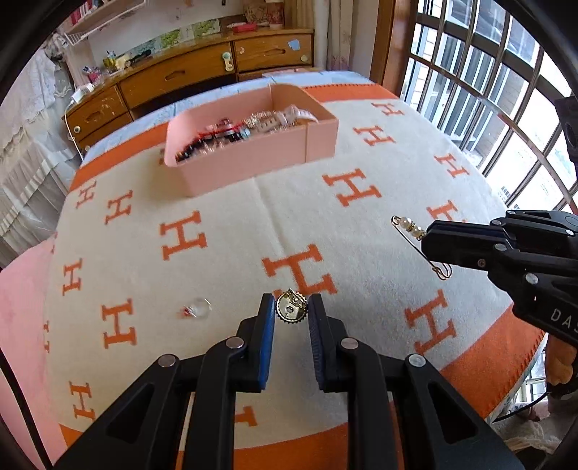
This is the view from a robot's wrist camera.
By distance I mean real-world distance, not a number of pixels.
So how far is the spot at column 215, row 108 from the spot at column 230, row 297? ~24.8 centimeters
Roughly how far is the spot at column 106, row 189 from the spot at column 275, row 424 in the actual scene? ~35.2 centimeters
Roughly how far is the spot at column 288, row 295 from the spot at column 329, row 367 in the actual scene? ~6.0 centimeters
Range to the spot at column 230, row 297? ~16.4 centimeters
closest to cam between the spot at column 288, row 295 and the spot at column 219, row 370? the spot at column 219, row 370
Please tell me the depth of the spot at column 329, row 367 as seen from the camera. ~7.1 centimeters
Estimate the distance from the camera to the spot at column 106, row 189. ~23.8 centimeters
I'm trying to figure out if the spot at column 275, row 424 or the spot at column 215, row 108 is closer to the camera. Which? the spot at column 275, row 424
